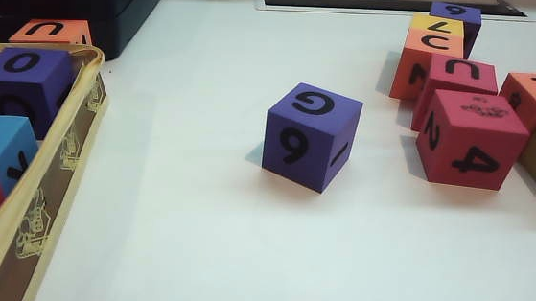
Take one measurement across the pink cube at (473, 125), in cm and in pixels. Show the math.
Physical size ≈ 6.8 cm
Opposite edges: (466, 185), (478, 94)
Size in pixels = √((478 − 466)² + (185 − 94)²) = 92 px
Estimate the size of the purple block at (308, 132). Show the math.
Physical size ≈ 7.0 cm
Opposite edges: (293, 180), (322, 89)
Size in pixels = √((322 − 293)² + (180 − 89)²) = 96 px
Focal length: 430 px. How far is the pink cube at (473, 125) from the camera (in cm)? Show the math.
Depth = focal length × physical size ÷ size in pixels = 430 × 6.8 ÷ 92 = 31.8 cm
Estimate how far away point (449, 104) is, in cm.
31.3
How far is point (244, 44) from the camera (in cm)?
49.7
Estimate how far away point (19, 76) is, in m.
0.31
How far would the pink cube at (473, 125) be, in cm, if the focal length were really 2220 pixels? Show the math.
Depth = focal length × physical size ÷ size in pixels = 2220 × 6.8 ÷ 92 = 164.1 cm
